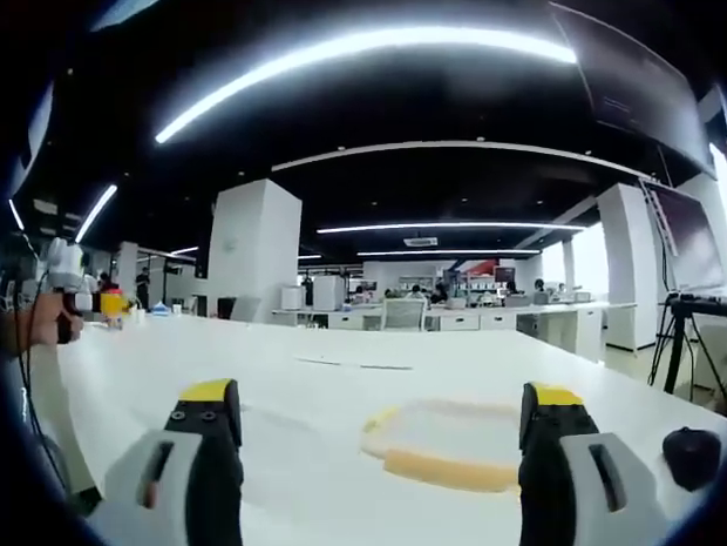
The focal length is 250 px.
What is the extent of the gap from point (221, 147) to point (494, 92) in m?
3.122

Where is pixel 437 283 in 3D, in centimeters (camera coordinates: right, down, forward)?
(155.9, 21.9, 503.4)

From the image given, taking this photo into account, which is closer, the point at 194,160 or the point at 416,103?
the point at 416,103

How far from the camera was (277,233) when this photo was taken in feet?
11.294

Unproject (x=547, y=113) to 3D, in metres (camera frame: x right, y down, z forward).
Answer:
(1.894, -1.721, 1.650)

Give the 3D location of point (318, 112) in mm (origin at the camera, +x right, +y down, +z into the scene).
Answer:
(-484, -1644, 2122)

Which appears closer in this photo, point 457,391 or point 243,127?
point 457,391

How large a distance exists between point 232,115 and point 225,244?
188.1 centimetres

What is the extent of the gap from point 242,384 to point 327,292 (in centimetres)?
238.0

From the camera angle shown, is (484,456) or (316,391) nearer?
(484,456)

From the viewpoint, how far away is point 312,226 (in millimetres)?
5346

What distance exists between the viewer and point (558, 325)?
229.4 cm

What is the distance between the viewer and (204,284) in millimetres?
3279

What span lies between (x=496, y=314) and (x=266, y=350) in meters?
2.243

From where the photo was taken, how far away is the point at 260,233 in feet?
10.116

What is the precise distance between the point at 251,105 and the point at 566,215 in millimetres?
5752

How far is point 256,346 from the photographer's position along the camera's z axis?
0.736m

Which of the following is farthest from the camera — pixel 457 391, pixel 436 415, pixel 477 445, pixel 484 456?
pixel 457 391

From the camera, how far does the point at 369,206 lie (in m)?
4.404

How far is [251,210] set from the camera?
3173 mm

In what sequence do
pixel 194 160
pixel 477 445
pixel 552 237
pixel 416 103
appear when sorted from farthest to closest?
pixel 552 237
pixel 194 160
pixel 416 103
pixel 477 445

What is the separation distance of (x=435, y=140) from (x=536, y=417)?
3020 millimetres

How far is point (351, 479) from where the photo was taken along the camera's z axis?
16.0cm
